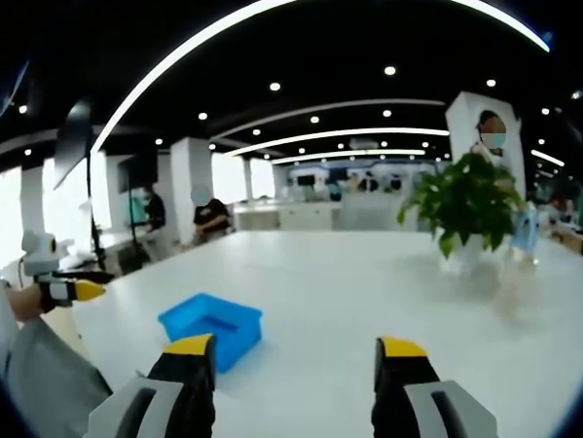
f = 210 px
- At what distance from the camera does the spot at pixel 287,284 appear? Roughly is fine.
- 0.53m
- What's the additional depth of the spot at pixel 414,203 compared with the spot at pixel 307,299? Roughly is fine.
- 0.11m
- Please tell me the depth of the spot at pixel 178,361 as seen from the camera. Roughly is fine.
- 0.06m
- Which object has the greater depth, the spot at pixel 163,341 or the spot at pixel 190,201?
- the spot at pixel 190,201
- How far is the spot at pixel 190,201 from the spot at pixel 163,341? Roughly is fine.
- 3.73m
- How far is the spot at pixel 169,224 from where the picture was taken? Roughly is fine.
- 3.86m
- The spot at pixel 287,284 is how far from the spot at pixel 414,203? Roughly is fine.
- 0.45m
